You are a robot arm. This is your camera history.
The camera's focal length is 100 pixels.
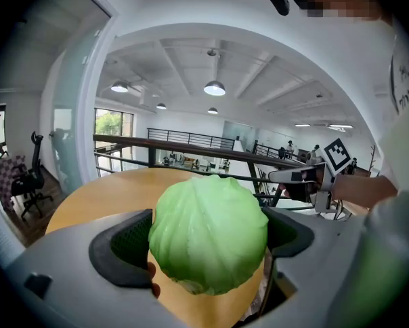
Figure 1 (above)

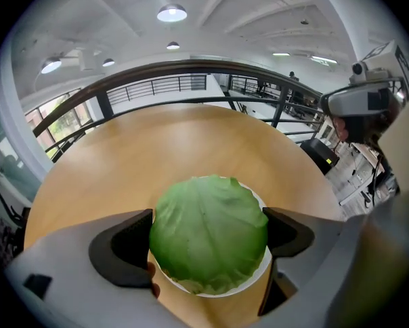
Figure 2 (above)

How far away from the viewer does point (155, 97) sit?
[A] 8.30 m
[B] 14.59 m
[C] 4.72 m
[C]

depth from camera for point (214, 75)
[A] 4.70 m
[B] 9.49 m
[A]

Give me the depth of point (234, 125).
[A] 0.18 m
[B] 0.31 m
[B]

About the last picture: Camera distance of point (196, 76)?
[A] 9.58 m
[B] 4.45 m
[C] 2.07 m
[B]

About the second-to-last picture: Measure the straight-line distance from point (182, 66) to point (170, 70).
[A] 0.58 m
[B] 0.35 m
[A]

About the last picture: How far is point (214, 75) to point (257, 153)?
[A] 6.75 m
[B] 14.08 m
[A]

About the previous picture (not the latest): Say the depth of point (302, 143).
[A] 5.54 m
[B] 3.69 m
[A]

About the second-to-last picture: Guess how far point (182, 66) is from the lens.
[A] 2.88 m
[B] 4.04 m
[A]

